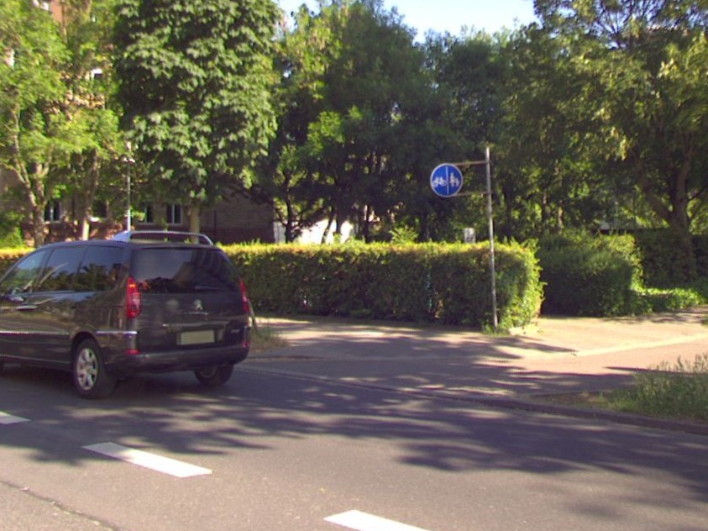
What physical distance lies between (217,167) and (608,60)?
14797 mm

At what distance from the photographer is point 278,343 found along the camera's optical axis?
920 centimetres

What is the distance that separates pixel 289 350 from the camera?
30.6 ft

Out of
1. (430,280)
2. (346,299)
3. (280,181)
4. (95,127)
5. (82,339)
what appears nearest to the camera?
(82,339)

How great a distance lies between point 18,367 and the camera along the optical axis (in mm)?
10482

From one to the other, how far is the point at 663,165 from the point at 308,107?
15487 mm

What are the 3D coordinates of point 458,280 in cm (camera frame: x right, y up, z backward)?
(198, -27, -1571)

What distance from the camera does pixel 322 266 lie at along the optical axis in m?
18.3

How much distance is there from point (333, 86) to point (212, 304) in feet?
96.2

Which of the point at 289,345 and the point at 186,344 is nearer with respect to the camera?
the point at 186,344

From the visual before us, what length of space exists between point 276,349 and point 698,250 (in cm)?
2210

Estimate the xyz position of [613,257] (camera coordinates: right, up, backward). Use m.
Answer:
(6.23, 0.19, -19.71)

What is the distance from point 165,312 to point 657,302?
16.2 metres

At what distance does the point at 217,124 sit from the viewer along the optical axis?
45.8ft

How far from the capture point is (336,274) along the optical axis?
18219mm

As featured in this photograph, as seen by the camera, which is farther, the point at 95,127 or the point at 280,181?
the point at 280,181

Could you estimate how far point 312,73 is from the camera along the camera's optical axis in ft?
115

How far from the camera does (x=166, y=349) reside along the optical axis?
8309mm

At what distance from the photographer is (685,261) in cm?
2658

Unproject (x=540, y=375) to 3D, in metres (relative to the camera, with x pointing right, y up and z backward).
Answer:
(2.48, -1.42, -10.99)

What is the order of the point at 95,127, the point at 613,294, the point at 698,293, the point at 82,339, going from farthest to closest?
the point at 95,127 > the point at 698,293 > the point at 613,294 > the point at 82,339

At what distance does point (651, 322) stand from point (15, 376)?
46.1 feet

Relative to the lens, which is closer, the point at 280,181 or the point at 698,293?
the point at 698,293
